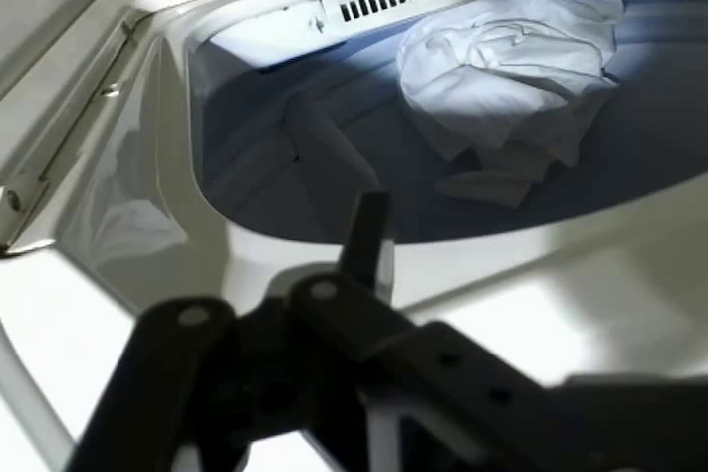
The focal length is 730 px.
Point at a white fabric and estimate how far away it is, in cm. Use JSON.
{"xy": [510, 69], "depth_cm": 81.9}
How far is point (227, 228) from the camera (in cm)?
38.7
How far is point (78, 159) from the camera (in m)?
0.37
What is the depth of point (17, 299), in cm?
28.9
